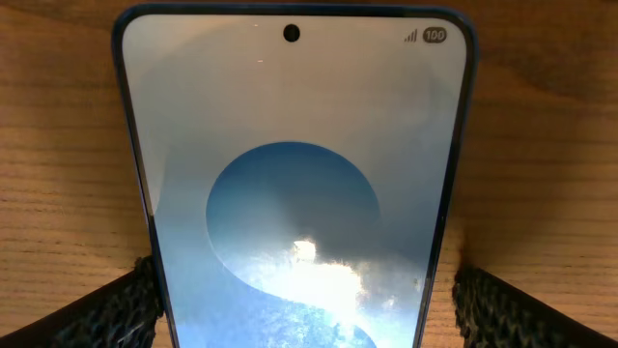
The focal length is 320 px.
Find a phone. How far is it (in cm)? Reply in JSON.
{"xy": [296, 101], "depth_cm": 7.1}
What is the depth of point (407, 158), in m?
0.076
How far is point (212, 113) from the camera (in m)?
0.073
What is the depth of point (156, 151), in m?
0.076
